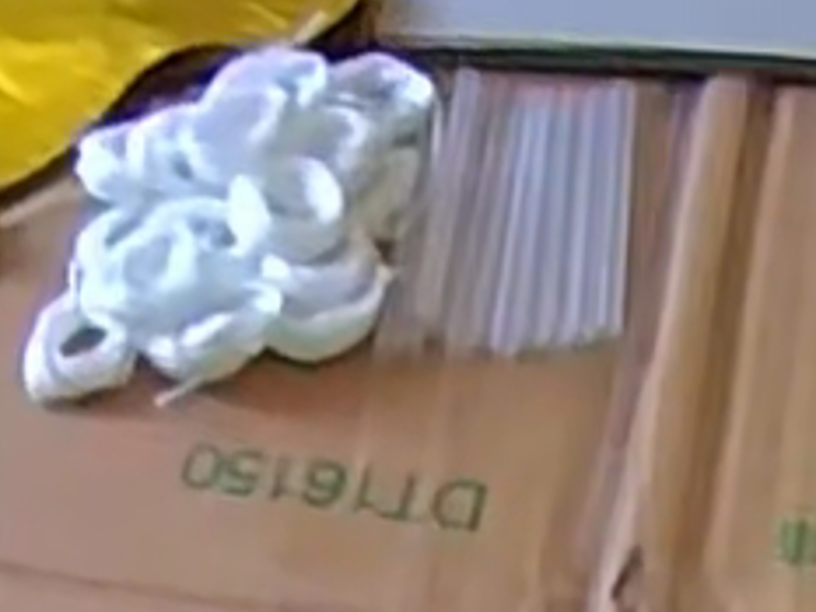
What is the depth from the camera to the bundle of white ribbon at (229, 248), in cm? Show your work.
Edges: (30, 397), (433, 83)
Real size across the line of sight ≈ 11.6 cm
Size in pixels = sqrt((433 - 30)^2 + (397 - 83)^2) = 511 px
Focal length ≈ 2150 px
Depth = focal length * real size / size in pixels = 2150 * 11.6 / 511 = 48.8 cm
